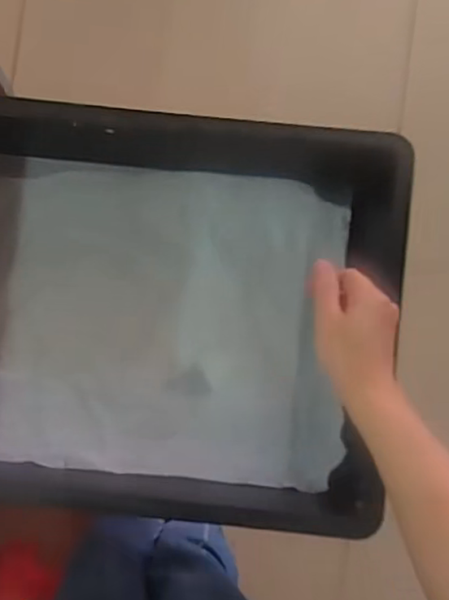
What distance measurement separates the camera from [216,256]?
2.378 ft

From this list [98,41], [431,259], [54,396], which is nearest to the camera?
[54,396]

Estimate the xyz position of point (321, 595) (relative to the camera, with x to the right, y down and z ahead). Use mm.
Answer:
(199, 618, 1247)

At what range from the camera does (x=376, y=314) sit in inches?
18.94

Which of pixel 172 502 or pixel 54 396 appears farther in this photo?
pixel 54 396

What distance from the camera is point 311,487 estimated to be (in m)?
0.69

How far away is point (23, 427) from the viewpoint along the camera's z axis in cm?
67.0

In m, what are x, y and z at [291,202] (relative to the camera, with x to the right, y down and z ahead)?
(0.076, -0.113, 0.726)

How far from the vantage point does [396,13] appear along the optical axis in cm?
131.8

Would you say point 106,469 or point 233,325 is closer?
point 106,469

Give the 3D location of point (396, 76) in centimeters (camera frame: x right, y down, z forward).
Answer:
(34.6, -45.7, 131.6)

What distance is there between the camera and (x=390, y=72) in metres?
1.31

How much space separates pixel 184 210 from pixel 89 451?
29.9 centimetres

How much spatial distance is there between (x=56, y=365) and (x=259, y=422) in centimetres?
25.1

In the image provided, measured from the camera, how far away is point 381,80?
51.28 inches

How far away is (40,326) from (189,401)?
0.654 feet

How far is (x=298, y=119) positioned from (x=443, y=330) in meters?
0.80

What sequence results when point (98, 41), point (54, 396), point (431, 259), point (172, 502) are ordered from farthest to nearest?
point (431, 259), point (98, 41), point (54, 396), point (172, 502)

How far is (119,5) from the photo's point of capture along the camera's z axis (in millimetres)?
1266

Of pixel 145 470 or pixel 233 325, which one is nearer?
pixel 145 470

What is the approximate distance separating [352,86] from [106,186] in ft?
2.57

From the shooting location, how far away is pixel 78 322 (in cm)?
69.3

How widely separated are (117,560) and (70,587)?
0.222 feet
